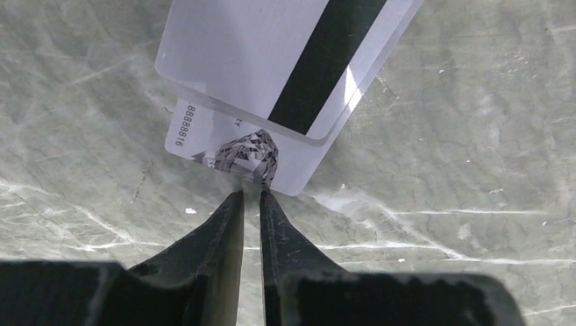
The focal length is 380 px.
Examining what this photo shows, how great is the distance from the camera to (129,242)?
16.9cm

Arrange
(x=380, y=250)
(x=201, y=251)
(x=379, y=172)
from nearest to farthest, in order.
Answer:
(x=201, y=251) → (x=379, y=172) → (x=380, y=250)

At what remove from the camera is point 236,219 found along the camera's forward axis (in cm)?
11.7

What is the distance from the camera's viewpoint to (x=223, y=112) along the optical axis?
125 millimetres

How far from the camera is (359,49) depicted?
10.1cm

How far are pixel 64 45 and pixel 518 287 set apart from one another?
0.701 feet

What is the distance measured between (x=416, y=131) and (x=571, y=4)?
2.11 inches

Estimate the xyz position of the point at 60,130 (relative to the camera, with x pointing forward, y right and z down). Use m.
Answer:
(0.133, -0.083, -0.012)

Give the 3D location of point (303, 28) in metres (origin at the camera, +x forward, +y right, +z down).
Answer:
(0.097, 0.004, -0.035)

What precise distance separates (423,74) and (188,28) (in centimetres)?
7.2

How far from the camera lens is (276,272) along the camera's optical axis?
74mm

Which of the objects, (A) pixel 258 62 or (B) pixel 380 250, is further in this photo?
(B) pixel 380 250

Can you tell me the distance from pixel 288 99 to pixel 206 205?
66 mm

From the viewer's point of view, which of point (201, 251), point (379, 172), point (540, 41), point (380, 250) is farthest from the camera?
point (380, 250)

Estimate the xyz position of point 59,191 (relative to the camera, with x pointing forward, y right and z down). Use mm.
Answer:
(151, -95, 12)

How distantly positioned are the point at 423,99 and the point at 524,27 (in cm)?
3.3

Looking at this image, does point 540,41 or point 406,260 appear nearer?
point 540,41

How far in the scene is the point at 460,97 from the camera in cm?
12.3

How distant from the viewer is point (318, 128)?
4.56 inches

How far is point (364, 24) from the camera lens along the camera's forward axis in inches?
3.80

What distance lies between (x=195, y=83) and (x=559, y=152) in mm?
127

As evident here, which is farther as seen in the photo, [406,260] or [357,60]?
[406,260]

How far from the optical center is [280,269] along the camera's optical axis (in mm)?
76
